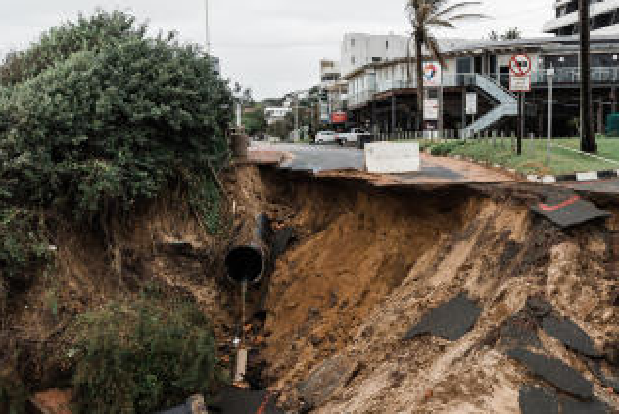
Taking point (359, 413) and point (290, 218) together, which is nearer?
point (359, 413)

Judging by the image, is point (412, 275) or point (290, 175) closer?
point (412, 275)

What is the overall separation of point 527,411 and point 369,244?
25.6 feet

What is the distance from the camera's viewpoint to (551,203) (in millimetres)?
10824

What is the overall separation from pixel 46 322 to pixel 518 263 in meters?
9.07

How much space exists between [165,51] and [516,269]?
11.1 metres

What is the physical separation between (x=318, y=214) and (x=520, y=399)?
1051cm

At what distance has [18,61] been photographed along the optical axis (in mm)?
18748

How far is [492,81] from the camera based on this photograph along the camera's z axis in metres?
42.7

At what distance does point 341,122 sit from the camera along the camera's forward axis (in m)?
73.2

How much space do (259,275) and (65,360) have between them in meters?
4.83

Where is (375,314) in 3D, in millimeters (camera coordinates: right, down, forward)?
(1276, 2061, 12716)

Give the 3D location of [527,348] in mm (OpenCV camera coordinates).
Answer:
(2923, 1895, 8557)

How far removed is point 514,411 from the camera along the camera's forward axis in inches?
310

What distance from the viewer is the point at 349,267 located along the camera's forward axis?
50.0 feet

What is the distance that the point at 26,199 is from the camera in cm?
1511

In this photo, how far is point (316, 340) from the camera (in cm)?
1413

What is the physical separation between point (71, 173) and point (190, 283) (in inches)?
136

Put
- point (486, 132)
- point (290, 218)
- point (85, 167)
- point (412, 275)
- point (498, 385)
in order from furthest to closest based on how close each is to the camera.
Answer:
point (486, 132) > point (290, 218) > point (85, 167) > point (412, 275) > point (498, 385)

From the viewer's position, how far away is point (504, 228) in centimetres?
1123

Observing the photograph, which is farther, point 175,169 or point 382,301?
point 175,169

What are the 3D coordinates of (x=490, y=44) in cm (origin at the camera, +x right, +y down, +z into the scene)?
(1236, -1109, 4470)

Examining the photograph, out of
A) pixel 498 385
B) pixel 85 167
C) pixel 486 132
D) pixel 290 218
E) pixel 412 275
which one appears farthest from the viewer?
pixel 486 132
